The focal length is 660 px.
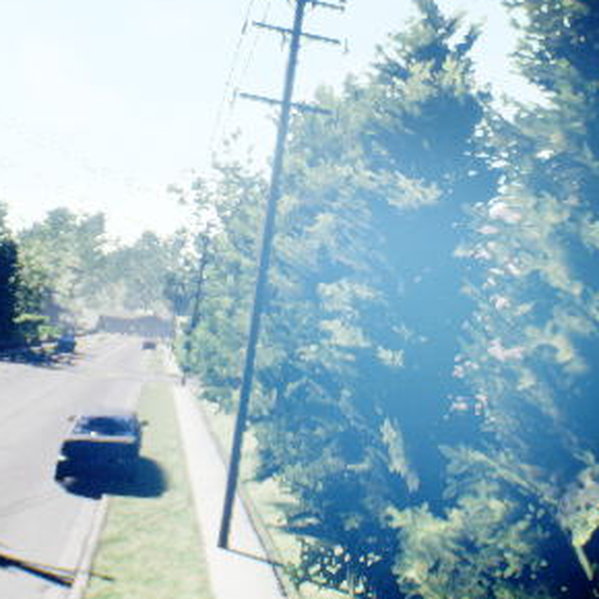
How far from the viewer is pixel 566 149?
636 cm

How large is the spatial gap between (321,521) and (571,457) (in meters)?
11.0

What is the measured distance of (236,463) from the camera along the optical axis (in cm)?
1360

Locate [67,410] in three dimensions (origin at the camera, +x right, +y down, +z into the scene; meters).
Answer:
(-9.80, 4.42, 29.84)

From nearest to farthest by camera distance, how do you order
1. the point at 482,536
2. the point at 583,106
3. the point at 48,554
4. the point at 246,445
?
the point at 482,536, the point at 583,106, the point at 48,554, the point at 246,445

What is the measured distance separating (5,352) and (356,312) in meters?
53.6

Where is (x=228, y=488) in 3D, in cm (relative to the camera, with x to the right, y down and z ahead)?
(-131, 348, 1358)

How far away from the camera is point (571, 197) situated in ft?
21.7

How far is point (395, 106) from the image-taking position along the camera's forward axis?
11686 millimetres

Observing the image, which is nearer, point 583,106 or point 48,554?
point 583,106

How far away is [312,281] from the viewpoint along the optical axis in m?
16.9

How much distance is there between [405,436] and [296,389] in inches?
230

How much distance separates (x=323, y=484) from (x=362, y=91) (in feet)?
33.5

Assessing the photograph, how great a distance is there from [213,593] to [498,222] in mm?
7685

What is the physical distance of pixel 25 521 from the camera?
14055 millimetres

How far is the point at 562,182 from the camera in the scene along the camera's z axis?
653 cm

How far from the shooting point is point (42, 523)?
14.1 metres

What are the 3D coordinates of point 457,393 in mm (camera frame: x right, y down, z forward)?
(2846, 1575, 12114)

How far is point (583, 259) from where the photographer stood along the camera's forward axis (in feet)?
19.6

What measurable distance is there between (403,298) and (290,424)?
6.21 meters

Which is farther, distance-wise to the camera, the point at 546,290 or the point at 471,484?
the point at 471,484

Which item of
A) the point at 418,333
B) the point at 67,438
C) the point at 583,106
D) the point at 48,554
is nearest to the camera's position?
the point at 583,106
